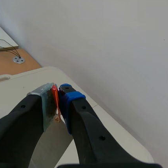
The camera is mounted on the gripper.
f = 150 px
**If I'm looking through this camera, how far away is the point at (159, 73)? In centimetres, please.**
about 56.4cm

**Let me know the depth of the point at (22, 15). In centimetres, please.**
about 96.4cm

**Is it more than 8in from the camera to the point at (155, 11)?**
yes

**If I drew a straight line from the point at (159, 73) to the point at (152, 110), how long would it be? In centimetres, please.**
about 15.4cm

